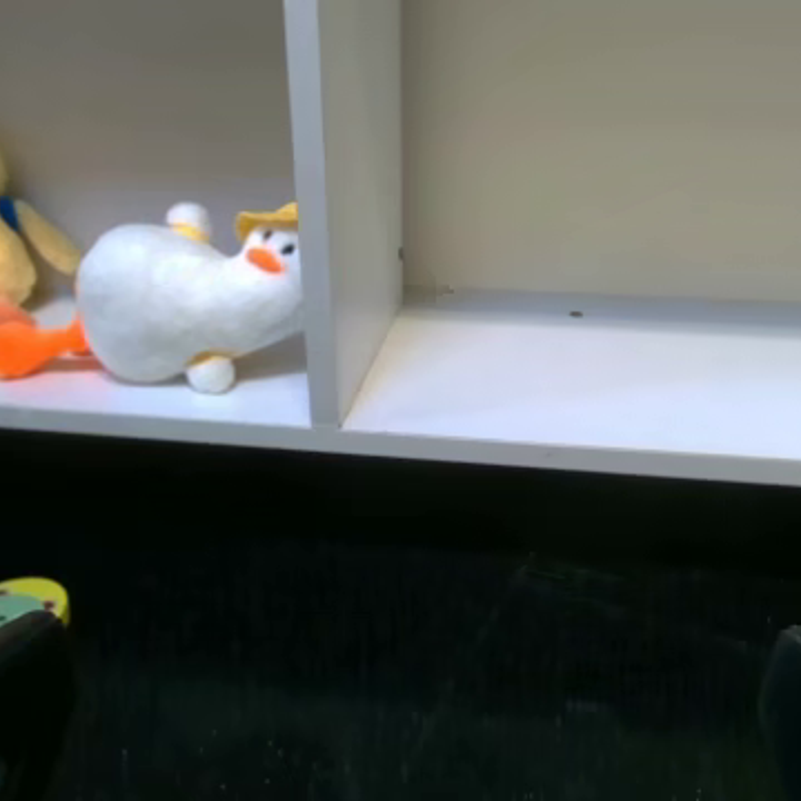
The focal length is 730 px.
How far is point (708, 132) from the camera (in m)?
0.429
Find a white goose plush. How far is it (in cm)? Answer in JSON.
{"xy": [183, 308], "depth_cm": 33.5}
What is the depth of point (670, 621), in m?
0.340
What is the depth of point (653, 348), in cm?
41.0
